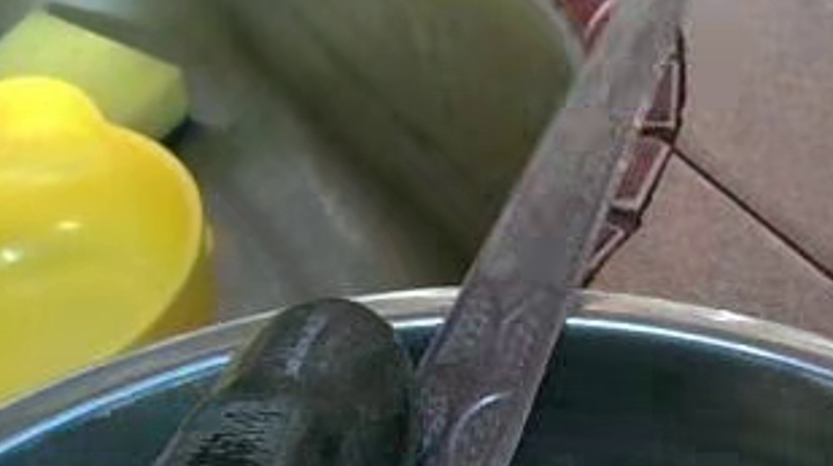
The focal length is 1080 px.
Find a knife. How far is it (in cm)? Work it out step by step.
Pixel: (553, 214)
Opposite edges: (458, 297), (555, 336)
Apparent size = √((555 - 458)² + (336 - 297)²) = 105 px
Real size ≈ 1.1 cm
Distance from the camera = focal length × real size / apparent size = 1080 × 1.1 / 105 = 11.3 cm
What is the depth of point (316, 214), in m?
0.370
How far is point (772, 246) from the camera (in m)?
0.163
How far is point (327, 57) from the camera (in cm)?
34.2
